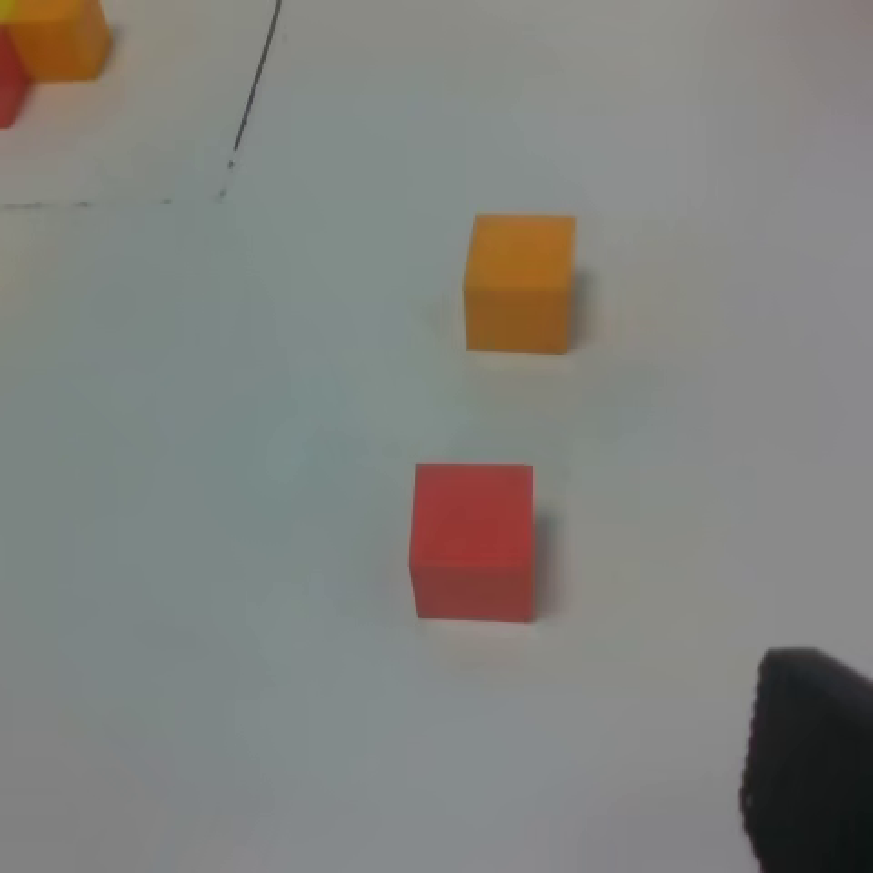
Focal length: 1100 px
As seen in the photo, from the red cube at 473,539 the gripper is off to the left.
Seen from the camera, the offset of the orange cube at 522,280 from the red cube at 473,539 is 1.1 inches right, 3.7 inches up and 2.5 inches forward.
